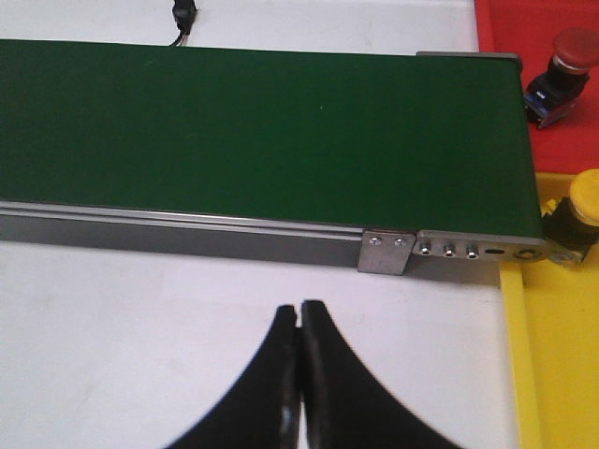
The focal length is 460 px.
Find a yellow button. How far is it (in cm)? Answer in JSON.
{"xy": [585, 184], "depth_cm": 28.9}
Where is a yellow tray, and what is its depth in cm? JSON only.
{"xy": [552, 299], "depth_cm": 33.1}
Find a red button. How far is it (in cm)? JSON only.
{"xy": [575, 44], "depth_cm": 34.2}
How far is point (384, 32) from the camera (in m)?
0.467
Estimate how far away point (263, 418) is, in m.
0.067
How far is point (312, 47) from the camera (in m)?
0.461
